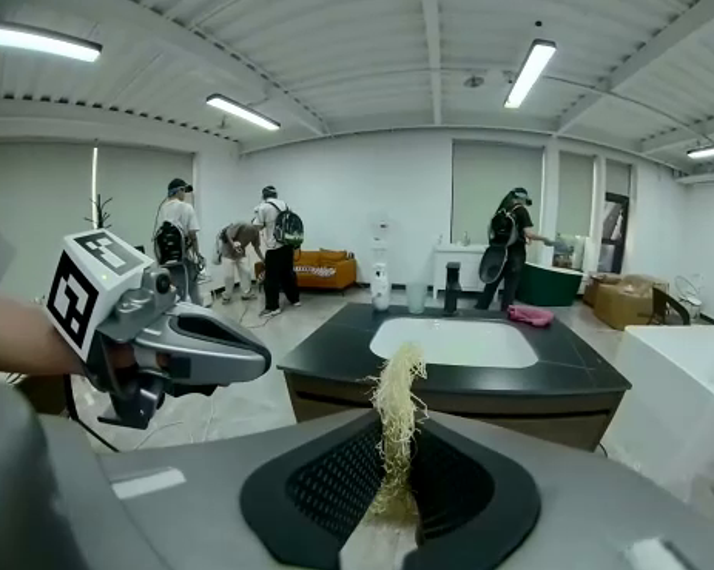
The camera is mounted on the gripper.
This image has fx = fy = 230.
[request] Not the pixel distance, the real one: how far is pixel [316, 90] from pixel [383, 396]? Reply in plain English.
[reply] The straight-line distance between pixel [316, 90] and pixel [383, 396] is 3.64 m.
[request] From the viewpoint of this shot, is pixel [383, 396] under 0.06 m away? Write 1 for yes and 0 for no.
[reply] 0
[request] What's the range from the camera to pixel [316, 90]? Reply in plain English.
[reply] Pixel [316, 90] appears at a camera distance of 2.59 m.
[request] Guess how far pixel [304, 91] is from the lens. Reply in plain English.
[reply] From where the picture was taken, pixel [304, 91] is about 2.61 m away.
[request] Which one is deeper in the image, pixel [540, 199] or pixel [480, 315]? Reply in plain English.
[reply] Of pixel [480, 315] and pixel [540, 199], the more remote from the camera is pixel [540, 199].
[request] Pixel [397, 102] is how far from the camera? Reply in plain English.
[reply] Measured from the camera, pixel [397, 102] is 2.83 m away.
